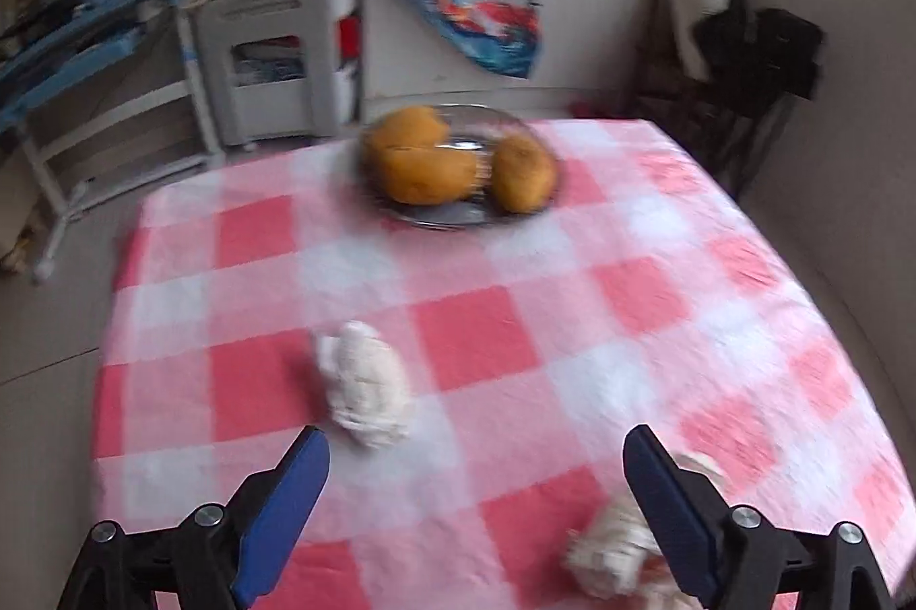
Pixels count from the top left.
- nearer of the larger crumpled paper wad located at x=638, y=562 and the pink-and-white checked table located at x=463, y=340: the larger crumpled paper wad
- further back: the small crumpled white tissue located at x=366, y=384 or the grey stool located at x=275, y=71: the grey stool
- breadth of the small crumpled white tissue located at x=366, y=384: 4.0 centimetres
